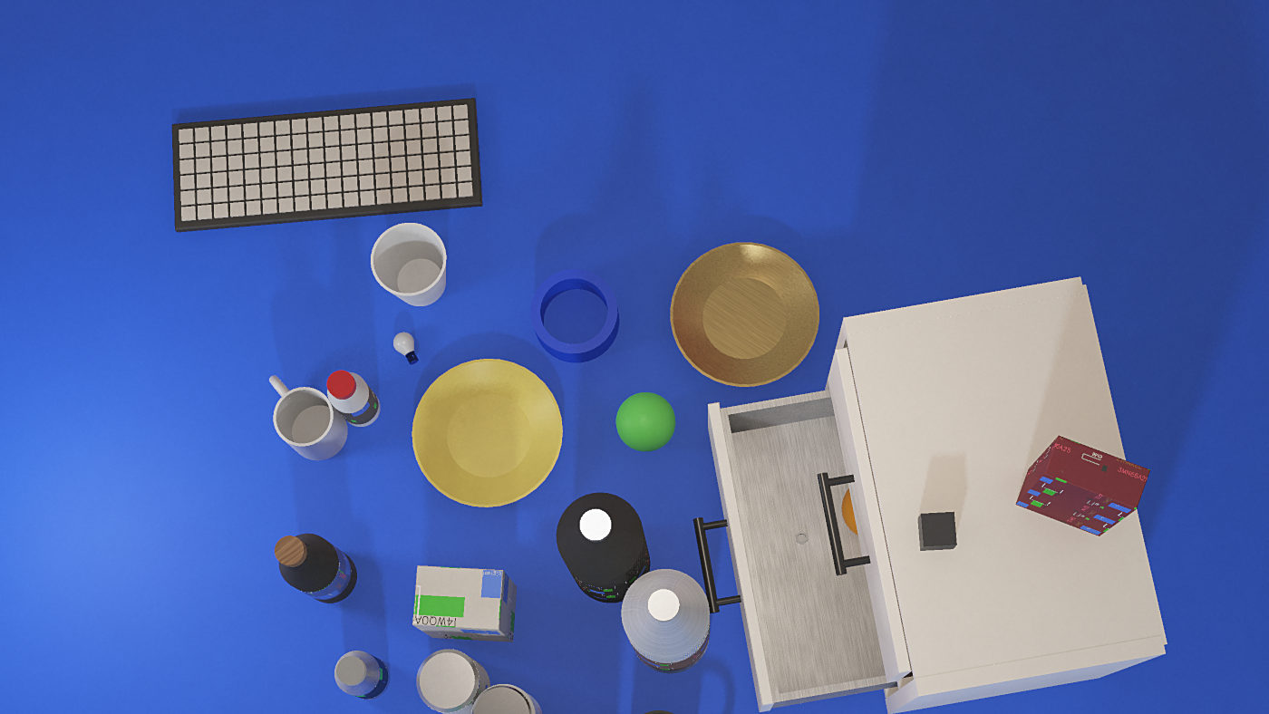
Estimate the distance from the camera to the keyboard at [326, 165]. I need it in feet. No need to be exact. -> around 8 feet
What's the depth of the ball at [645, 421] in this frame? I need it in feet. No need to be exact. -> around 7 feet
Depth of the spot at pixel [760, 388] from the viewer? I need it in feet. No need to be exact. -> around 8 feet
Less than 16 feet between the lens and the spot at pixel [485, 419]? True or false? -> true
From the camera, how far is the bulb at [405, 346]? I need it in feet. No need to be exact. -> around 8 feet
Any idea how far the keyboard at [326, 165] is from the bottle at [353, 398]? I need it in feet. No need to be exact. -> around 1 foot
